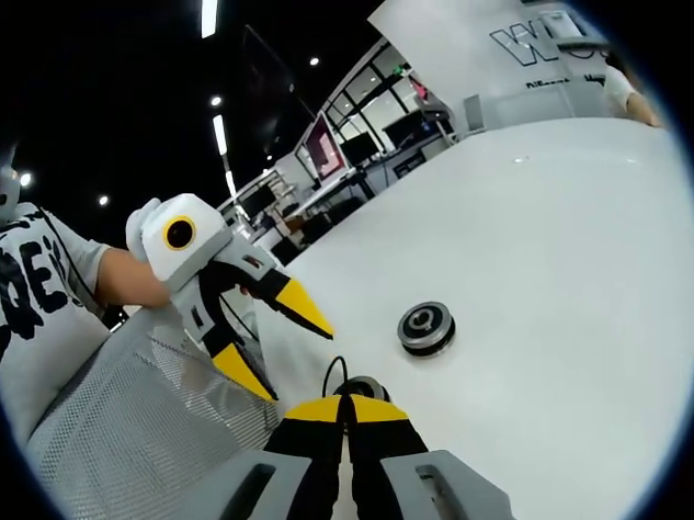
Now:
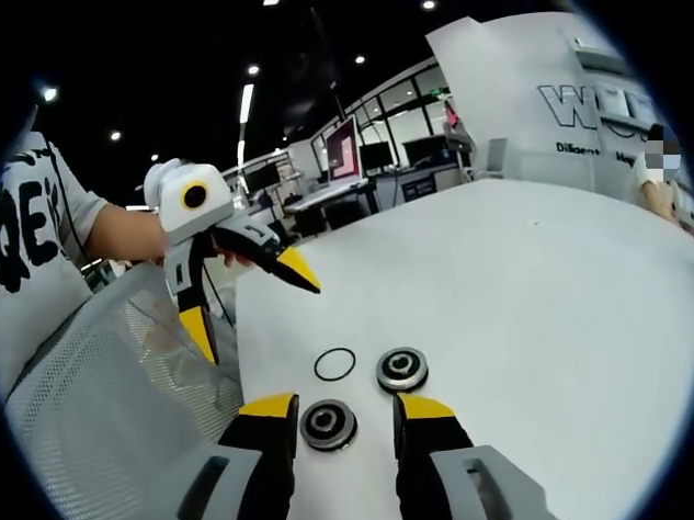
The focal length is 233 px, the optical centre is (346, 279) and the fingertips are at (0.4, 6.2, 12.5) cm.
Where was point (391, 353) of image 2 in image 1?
[411, 312]
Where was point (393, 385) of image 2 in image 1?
[417, 344]
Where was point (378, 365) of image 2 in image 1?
[399, 328]
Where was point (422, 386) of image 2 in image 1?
[451, 338]
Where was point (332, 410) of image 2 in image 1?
[358, 387]
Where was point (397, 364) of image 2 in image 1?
[418, 321]
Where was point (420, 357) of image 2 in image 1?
[441, 307]
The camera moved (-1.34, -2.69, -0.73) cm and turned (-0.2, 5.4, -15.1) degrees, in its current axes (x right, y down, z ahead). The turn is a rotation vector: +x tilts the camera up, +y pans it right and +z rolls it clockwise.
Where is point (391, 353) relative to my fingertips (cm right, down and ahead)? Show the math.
Same point in image 1: (411, 312)
Lens distortion: too large to triangulate
Depth by eye ≈ 18.7 cm
Right of the camera ≈ 3.8 cm
Down from the camera ≈ 6.3 cm
From the fingertips = (right, down, depth) − fingertips = (3.8, 6.3, 18.7) − (0.4, 6.2, 12.5) = (3.4, 0.1, 6.2) cm
Would closing now pinch that exact spot? no
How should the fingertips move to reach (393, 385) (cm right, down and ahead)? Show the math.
Same point in image 1: (417, 344)
Lens distortion: too large to triangulate
Depth by eye ≈ 16.3 cm
Right of the camera ≈ 3.6 cm
Down from the camera ≈ 8.1 cm
From the fingertips = (right, down, depth) − fingertips = (3.6, 8.1, 16.3) − (0.4, 6.2, 12.5) = (3.2, 1.9, 3.8) cm
Would closing now pinch that exact spot? no
